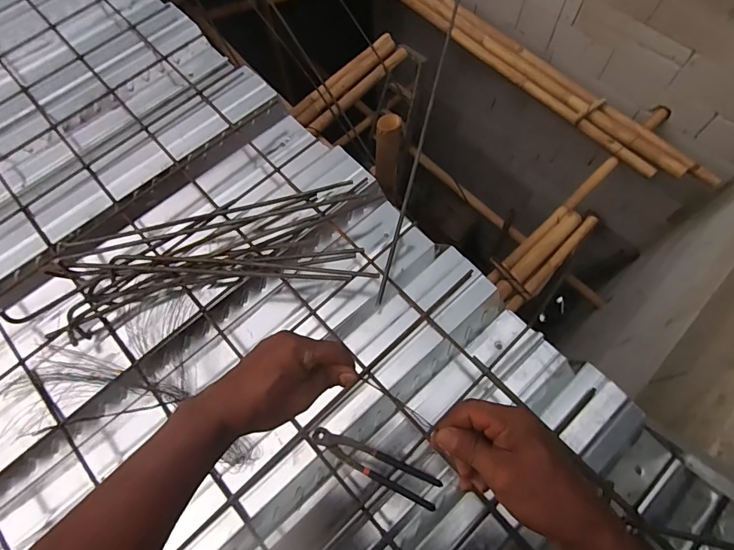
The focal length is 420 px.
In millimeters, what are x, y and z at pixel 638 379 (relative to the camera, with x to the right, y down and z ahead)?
(877, 337, 1345)

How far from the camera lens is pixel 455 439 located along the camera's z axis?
1.120 feet

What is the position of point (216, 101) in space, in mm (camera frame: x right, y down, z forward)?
(-376, -436, 1071)

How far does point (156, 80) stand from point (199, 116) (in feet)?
0.781

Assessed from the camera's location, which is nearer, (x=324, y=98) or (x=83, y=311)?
(x=83, y=311)

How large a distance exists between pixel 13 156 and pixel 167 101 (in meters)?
0.412

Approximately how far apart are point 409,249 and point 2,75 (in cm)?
122.7

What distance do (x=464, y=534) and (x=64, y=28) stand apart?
1.630m

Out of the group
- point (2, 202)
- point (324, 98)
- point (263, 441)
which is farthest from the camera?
point (324, 98)

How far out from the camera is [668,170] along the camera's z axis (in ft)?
7.369

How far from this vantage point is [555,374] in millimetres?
830

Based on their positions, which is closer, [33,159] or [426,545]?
[426,545]

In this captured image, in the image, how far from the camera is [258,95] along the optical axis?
106.6cm

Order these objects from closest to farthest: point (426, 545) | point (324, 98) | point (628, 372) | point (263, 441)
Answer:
point (426, 545) < point (263, 441) < point (628, 372) < point (324, 98)

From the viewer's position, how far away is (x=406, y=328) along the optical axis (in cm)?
83.2

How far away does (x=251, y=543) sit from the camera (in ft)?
2.546

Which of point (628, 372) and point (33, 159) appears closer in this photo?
point (33, 159)

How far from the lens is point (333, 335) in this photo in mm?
862

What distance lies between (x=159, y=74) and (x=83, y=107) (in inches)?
8.13

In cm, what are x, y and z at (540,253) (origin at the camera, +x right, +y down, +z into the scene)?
(88.4, -11.3, 211.3)

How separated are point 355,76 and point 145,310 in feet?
6.766

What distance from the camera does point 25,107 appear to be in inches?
43.32

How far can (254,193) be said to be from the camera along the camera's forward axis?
997 mm
